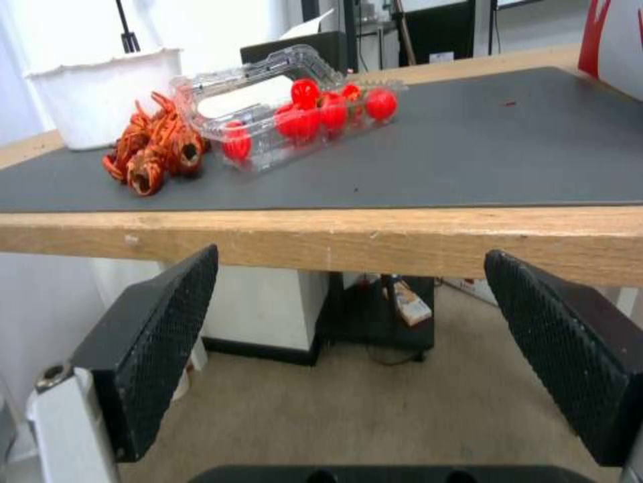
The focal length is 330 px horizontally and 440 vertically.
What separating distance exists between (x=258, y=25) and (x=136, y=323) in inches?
33.18

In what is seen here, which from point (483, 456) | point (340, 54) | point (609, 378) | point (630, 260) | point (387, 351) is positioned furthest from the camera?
point (387, 351)

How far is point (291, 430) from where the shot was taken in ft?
3.429

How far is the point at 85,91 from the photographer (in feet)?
1.492

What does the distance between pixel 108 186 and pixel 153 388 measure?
0.321m

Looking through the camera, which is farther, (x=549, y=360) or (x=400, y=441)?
(x=400, y=441)

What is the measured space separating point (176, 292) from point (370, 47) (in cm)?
190.0

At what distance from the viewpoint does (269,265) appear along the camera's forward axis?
213mm

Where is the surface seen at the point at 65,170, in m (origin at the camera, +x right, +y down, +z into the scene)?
(-0.341, -0.071, 0.429)

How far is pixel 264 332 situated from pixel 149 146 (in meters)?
0.988

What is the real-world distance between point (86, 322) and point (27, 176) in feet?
3.471

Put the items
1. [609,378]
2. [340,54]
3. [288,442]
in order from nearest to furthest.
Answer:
1. [609,378]
2. [340,54]
3. [288,442]

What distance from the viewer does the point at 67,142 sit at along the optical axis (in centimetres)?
51.7

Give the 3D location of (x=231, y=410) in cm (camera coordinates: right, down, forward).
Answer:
(-31.7, 44.6, 113.8)

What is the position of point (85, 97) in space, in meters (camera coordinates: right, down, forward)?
(-0.336, -0.154, 0.459)

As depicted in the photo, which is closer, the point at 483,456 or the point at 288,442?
the point at 483,456

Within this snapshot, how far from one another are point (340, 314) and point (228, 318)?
17.53 inches

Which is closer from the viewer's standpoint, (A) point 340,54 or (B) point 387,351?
(A) point 340,54

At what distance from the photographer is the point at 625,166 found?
0.187 meters

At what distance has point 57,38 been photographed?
1.012 m

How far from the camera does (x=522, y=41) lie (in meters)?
2.239

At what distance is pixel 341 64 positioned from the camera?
716mm

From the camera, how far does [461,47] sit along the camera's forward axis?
8.021 feet
